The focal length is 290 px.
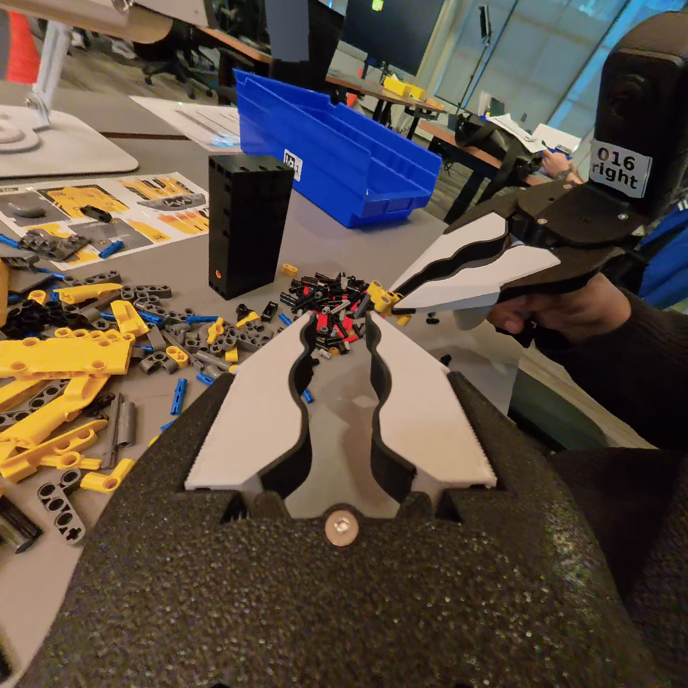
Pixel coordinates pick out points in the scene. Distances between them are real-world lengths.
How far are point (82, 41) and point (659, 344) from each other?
4.976 metres

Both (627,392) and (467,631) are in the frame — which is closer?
(467,631)

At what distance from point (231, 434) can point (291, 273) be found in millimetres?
246

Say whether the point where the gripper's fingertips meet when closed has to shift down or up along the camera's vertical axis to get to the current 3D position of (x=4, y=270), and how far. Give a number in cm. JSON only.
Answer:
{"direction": "up", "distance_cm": 3.4}

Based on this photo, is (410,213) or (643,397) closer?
(643,397)

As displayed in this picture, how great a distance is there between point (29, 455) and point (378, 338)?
0.535ft

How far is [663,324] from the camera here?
0.234m

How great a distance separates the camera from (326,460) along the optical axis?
0.600ft

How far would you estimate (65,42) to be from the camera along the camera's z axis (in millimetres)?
268

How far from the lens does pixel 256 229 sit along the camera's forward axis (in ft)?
0.730

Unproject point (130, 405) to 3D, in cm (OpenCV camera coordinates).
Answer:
(-11.9, 3.4, 16.1)

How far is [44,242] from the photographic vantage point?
0.211 m

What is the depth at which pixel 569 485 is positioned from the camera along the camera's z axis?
0.710 feet

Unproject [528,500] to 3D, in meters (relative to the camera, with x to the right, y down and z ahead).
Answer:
(0.038, 0.033, 0.060)

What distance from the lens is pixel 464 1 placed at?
479.7cm

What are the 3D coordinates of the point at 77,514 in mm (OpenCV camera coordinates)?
(-116, 74, 125)

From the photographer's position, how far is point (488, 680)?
0.121 feet

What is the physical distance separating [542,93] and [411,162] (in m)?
6.819

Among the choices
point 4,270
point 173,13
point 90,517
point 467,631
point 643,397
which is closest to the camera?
point 467,631

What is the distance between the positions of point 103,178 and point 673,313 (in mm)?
563

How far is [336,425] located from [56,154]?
16.12 inches

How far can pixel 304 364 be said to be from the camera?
0.102 meters

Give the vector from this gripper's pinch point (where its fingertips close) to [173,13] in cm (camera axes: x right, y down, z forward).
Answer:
(-17.3, -32.1, 14.0)

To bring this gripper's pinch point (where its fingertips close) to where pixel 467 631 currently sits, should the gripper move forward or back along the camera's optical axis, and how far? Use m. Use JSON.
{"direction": "back", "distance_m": 0.112}

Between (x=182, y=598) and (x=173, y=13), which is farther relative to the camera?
(x=173, y=13)

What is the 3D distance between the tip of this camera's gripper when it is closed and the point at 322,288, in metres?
0.148

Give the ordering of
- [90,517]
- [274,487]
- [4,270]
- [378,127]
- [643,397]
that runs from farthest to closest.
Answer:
[378,127] > [643,397] > [4,270] > [90,517] > [274,487]
